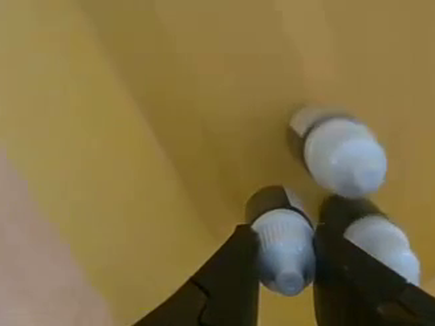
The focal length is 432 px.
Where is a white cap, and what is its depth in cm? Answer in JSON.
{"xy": [279, 217], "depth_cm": 10.4}
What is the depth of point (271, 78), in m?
0.132
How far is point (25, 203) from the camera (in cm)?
13.6
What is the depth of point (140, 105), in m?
0.131
